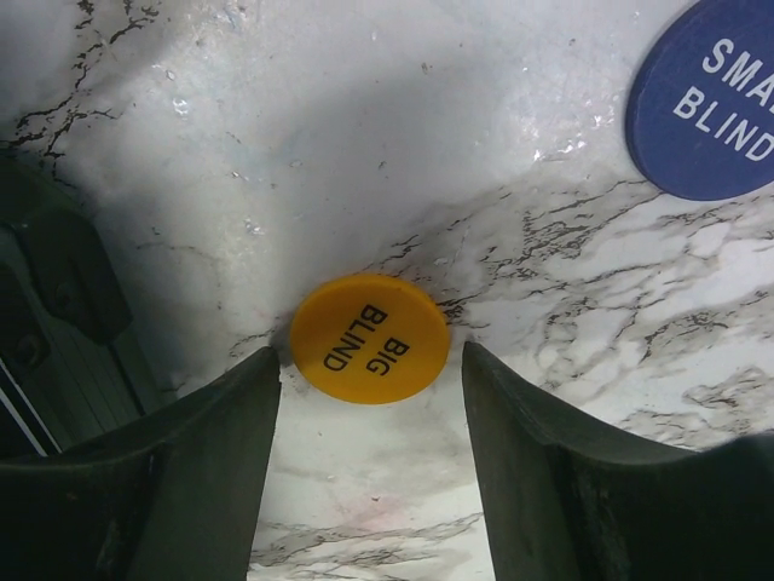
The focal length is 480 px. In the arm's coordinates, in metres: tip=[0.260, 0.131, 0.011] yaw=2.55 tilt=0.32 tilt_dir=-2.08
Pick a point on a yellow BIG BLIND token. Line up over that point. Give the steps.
Yellow BIG BLIND token: pixel (369, 335)
Where the gripper would land: (372, 356)
Offset right in the image ~ 0.000 m
Offset up in the image ~ 0.011 m
Image right, in the arm's axes = (cos(yaw), sin(yaw)) = (cos(2.55), sin(2.55)) = (-0.830, 0.558)
Image up, in the arm's axes = (-sin(yaw), cos(yaw)) = (-0.558, -0.830)
Move = offset right * image right + offset up * image up = 0.000 * (-0.830, 0.558) + 0.011 * (-0.558, -0.830) = (-0.006, -0.009) m
New position = tip + move = (0.260, 0.131) + (-0.006, -0.009) = (0.254, 0.122) m
Length of the move = sqrt((-0.006)**2 + (-0.009)**2) = 0.011 m
Lined up to begin with (within 0.02 m)? 0.011 < 0.02, so yes
